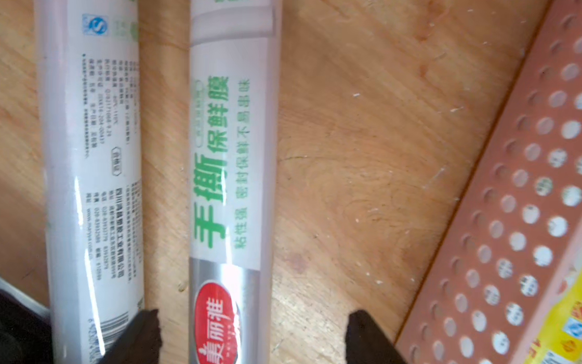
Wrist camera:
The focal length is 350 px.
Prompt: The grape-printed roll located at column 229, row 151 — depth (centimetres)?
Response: 16.8

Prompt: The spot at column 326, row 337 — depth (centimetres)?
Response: 26.1

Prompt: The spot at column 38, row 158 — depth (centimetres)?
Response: 19.5

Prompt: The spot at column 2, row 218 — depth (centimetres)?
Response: 20.0

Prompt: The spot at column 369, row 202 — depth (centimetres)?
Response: 24.2

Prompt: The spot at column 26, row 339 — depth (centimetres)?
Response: 21.3

